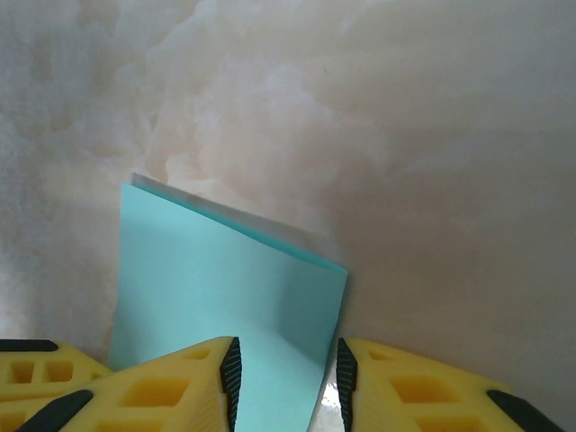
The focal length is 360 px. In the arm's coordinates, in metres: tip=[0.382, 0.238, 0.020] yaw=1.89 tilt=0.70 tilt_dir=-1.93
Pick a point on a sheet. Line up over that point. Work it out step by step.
Sheet: pixel (216, 288)
Spot straight below the gripper: (306, 343)
Gap right in the picture ≈ -0.033 m
Gap up in the picture ≈ 0.011 m
Picture right, in the arm's axes = (cos(yaw), sin(yaw)) = (cos(1.89), sin(1.89)) = (-0.314, 0.949)
Picture up, in the arm's axes = (-sin(yaw), cos(yaw)) = (-0.949, -0.314)
Move = gap right × picture right + gap up × picture up = -0.033 × (-0.314, 0.949) + 0.011 × (-0.949, -0.314) = (0.000, -0.035) m
New position = tip + move = (0.382, 0.238) + (0.000, -0.035) = (0.382, 0.203) m
Distance to move = √(0.000² + (-0.035)²) = 0.035 m
Lined up before moving (within 0.02 m)? 0.035 ≥ 0.02, so no
